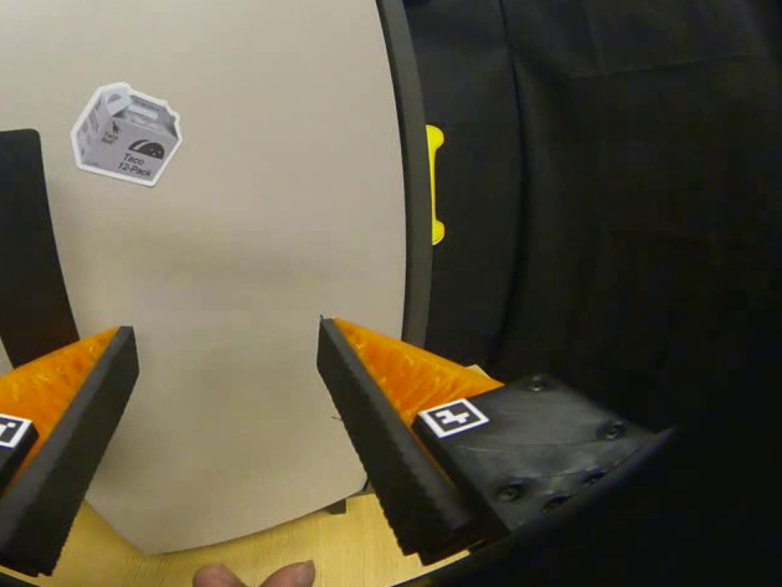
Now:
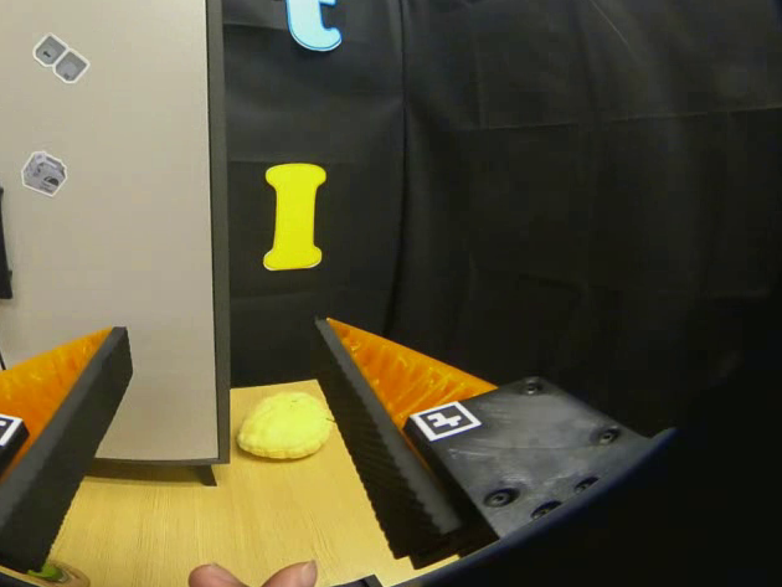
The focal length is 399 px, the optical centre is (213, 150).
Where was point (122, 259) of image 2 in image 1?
[280, 266]
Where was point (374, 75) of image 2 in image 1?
[475, 23]
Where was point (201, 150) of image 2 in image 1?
[386, 86]
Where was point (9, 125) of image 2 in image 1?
[80, 69]
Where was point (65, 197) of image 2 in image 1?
[183, 175]
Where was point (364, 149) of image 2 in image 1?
[478, 106]
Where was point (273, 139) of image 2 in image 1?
hidden
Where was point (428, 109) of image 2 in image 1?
[538, 59]
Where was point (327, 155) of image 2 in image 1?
[443, 115]
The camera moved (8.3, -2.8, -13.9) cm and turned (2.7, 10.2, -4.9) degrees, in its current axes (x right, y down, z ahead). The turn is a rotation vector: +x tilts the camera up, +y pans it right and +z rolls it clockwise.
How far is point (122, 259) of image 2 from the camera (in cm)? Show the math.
Same point in image 1: (280, 266)
Lens distortion: too large to triangulate
Depth ≈ 37.7 cm
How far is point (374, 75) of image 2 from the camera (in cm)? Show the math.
Same point in image 1: (475, 23)
Lens distortion: too large to triangulate
Depth ≈ 112.4 cm
